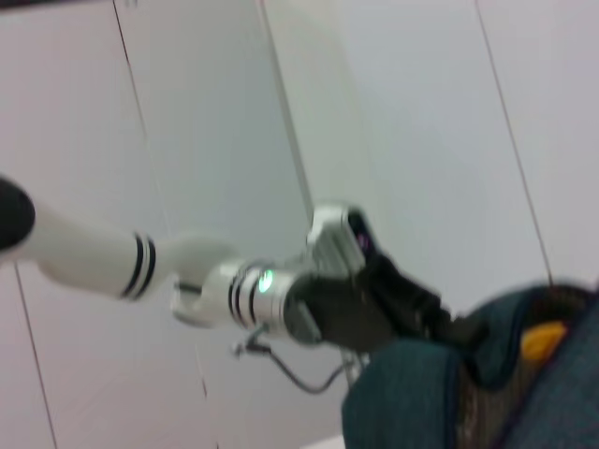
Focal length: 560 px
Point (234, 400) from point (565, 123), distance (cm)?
The Euclidean distance from point (234, 400) to point (565, 123) measures 104.9 cm.
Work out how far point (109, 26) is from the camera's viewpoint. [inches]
Point (109, 26) sits 53.1 in from the camera.
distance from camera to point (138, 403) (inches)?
The camera sees point (138, 403) at a depth of 53.9 in.
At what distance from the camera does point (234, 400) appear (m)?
Seen from the camera, point (234, 400) lies at a depth of 1.395 m.
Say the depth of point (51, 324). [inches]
The range from the camera to point (51, 324) is 53.0 in.
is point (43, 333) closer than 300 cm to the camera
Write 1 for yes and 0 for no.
1
